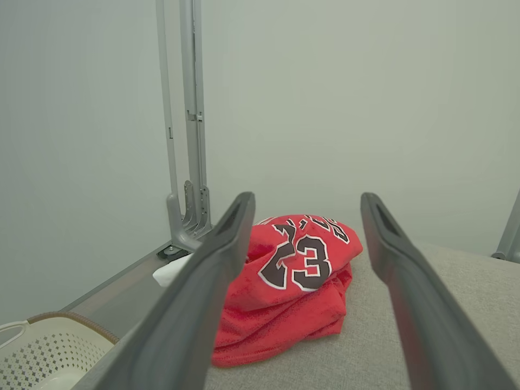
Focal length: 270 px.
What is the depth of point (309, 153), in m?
0.825
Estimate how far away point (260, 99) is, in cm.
82.5
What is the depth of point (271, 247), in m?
0.263
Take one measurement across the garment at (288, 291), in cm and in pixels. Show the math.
Physical span: about 16.3 cm
Opposite edges: (273, 355), (308, 215)
Apparent span = sqrt((308 - 273)^2 + (355 - 215)^2) = 144 px
